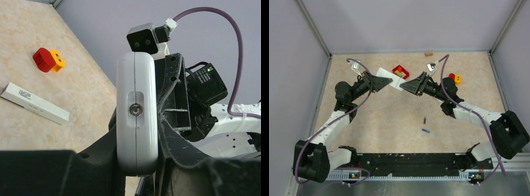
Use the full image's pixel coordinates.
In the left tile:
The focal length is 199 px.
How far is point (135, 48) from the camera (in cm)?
30.6
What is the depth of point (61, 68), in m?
0.59
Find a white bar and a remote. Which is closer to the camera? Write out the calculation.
White bar: pixel (34, 103), depth ~ 43.8 cm
Remote: pixel (137, 115), depth ~ 8.8 cm
Depths: 8.8 < 43.8
Answer: remote
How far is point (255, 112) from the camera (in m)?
0.44
